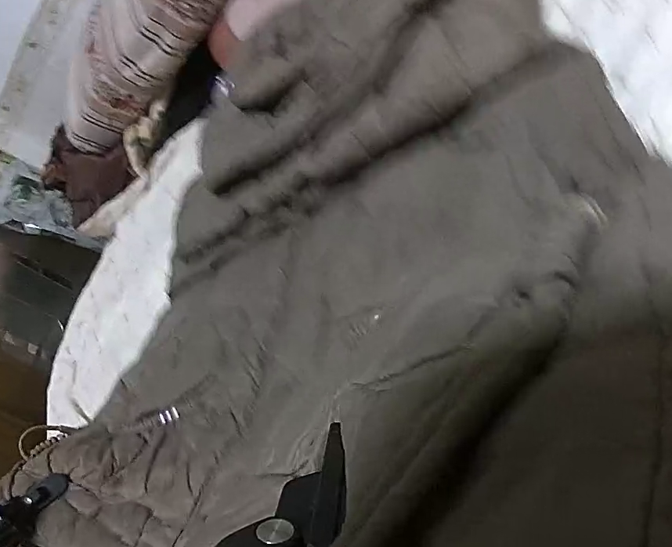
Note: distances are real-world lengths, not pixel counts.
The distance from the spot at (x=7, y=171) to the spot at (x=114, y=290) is 0.723 m.
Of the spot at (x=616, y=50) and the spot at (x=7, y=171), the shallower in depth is the spot at (x=616, y=50).
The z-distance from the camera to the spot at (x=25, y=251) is 1.255 m.
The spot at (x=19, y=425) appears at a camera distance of 1.086 m.
